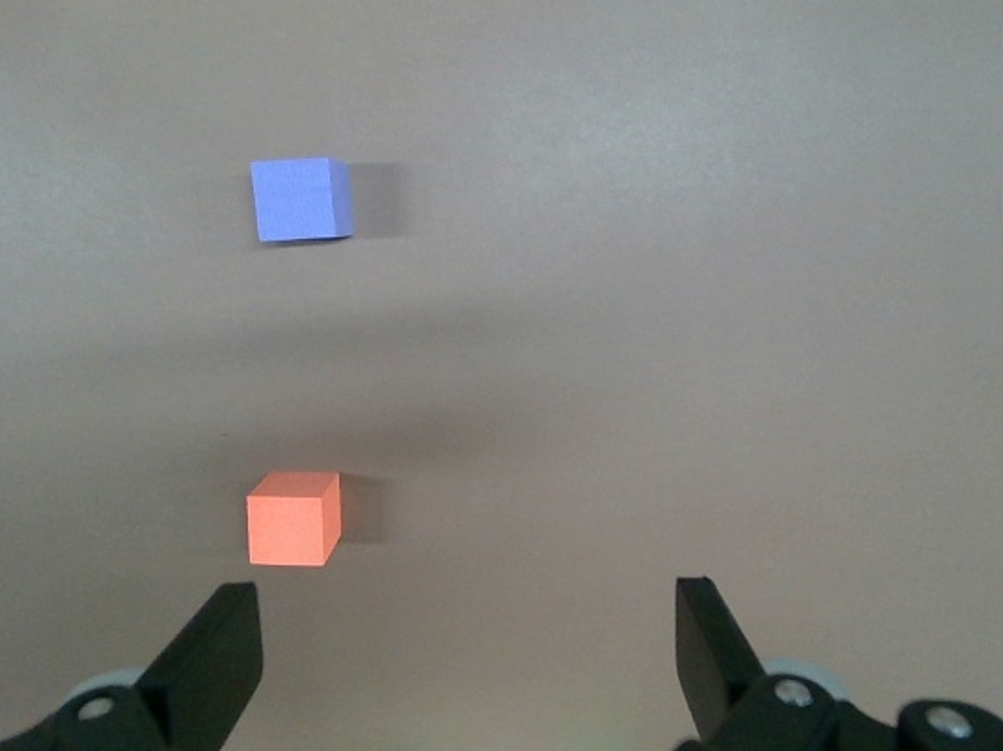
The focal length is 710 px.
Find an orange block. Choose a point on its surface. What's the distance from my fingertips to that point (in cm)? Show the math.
Where the fingertips would meet: at (468, 591), depth ≈ 16.4 cm
Orange block: at (294, 505), depth ≈ 57.1 cm
Ahead = object depth − fingertip depth = 57.1 − 16.4 = 40.7 cm
Right of the fingertips ≈ -16.8 cm
Down from the fingertips ≈ 7.9 cm
Total distance = √(ahead² + right² + down²) = √(40.7² + (-16.8)² + 7.9²) = 44.7 cm
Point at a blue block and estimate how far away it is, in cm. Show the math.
Location: (301, 194)
Opposite edges: (254, 202), (350, 196)
Size in pixels = √((350 − 254)² + (202 − 196)²) = 96 px
Physical size ≈ 7.3 cm
Depth = focal length × physical size / size in pixels = 710 × 7.3 / 96 = 54.0 cm
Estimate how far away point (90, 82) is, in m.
0.571
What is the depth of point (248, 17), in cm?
56.1
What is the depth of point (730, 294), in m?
0.594
